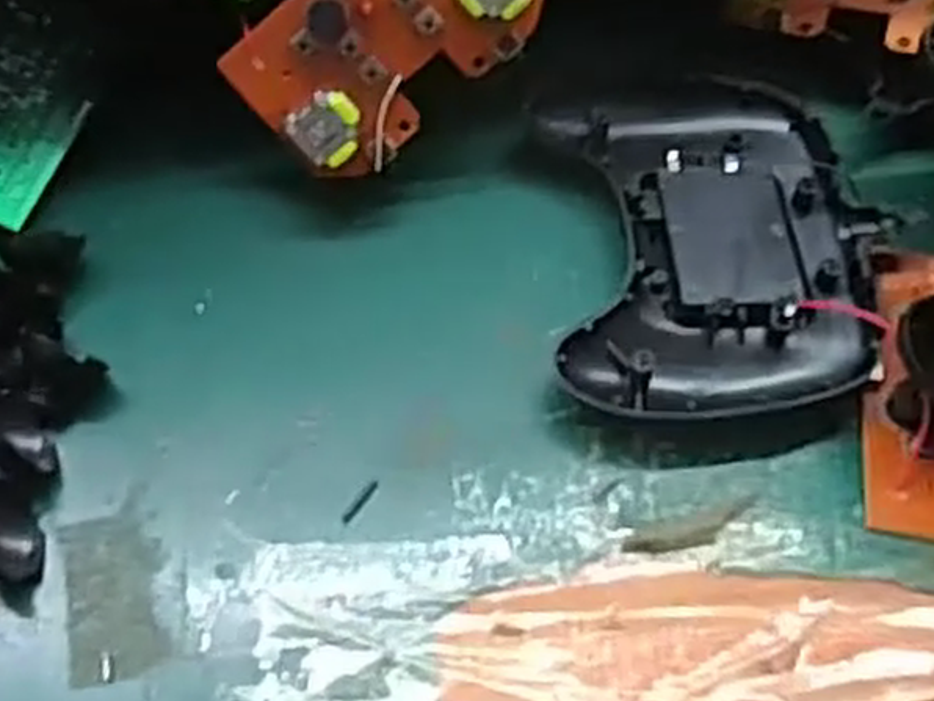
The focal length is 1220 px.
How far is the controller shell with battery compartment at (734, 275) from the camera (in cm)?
36.3
